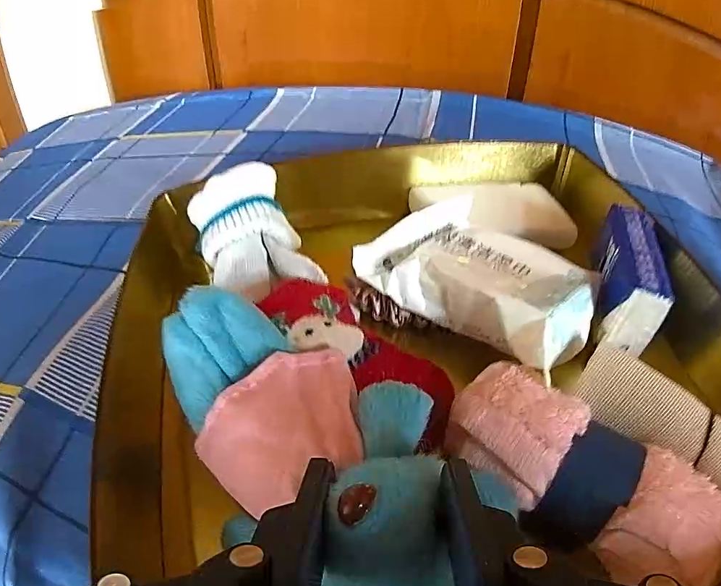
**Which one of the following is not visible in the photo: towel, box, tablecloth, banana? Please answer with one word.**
Banana

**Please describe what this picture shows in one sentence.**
A robotic or hand-held gripper holds a blue plush item over a gold-coloured box of soft items and small packages, which rests on a cloth-covered surface in front of orange wooden panels.

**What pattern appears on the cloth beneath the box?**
The cloth has a blue checked pattern with white, dark and yellow lines.

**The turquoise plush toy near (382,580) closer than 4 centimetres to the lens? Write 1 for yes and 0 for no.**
0

